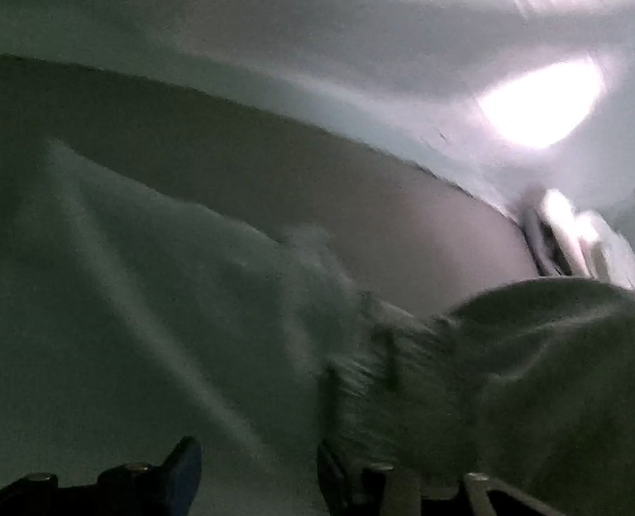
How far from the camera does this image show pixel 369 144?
510 millimetres

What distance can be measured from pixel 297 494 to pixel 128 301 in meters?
0.15

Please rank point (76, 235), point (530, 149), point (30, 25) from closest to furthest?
point (76, 235) < point (30, 25) < point (530, 149)

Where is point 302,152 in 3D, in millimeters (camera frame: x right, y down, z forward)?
(-13, -105, 433)

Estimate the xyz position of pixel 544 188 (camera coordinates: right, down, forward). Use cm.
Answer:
(35.7, -12.1, 63.3)

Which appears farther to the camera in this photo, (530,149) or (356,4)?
(530,149)

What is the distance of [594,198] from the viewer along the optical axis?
2.097ft

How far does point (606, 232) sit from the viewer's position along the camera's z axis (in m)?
0.58

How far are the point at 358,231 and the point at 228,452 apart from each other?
0.24 metres

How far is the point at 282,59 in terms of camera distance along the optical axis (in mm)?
420

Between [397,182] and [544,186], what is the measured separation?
299 millimetres

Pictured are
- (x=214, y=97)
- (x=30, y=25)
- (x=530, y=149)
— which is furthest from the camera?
(x=530, y=149)

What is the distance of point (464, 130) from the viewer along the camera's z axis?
0.54 m

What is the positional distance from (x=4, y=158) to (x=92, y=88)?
0.12 meters

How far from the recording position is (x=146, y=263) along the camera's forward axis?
0.865 feet

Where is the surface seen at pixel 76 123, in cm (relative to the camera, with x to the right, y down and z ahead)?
(-18.7, -11.6, 30.8)

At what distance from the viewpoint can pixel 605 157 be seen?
58.1 cm

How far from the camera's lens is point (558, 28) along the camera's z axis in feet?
1.30

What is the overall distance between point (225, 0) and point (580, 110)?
0.47 metres

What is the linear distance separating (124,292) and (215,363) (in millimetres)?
69

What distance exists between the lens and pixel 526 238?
0.64 metres

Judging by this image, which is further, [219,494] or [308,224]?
[308,224]

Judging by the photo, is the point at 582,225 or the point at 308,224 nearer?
the point at 308,224
